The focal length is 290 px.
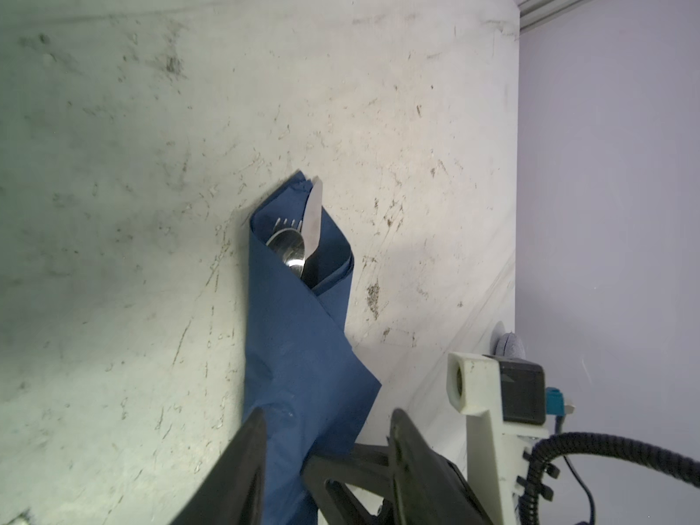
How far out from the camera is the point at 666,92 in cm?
42.0

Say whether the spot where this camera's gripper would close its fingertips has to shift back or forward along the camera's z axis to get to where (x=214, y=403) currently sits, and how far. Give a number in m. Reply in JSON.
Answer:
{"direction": "forward", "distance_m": 0.056}

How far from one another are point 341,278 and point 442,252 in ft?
0.55

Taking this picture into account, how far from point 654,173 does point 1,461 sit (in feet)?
2.16

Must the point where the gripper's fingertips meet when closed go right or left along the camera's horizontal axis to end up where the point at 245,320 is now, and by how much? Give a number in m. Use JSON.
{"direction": "left", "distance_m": 0.052}

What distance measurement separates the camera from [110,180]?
0.385ft

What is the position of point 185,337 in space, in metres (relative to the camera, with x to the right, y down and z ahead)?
(-0.081, 0.034, 0.140)

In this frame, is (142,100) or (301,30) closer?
(142,100)

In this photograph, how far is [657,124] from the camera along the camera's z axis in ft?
1.40

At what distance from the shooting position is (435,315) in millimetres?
311

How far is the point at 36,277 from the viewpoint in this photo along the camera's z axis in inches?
4.03

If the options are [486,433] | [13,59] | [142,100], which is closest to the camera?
[13,59]

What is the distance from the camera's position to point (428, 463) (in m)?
0.07

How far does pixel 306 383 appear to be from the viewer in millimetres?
173

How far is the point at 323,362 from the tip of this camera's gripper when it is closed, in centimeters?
8.5

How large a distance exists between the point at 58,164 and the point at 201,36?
8.7cm

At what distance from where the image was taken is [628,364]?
45.8 centimetres

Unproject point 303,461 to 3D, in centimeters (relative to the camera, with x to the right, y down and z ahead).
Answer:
(-2.9, 11.3, 18.0)

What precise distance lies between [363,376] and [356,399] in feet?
0.05

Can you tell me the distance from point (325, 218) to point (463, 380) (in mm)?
126

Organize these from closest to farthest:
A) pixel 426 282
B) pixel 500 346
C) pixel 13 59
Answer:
pixel 13 59, pixel 426 282, pixel 500 346

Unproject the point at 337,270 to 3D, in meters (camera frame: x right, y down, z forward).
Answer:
(-0.009, 0.005, 0.190)

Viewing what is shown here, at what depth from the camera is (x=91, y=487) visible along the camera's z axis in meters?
0.12

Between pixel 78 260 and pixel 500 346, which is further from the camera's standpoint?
pixel 500 346

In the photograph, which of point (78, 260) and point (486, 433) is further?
point (486, 433)

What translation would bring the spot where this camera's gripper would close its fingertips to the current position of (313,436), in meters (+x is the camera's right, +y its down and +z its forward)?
(-0.017, 0.050, 0.088)

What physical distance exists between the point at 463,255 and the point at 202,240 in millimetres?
295
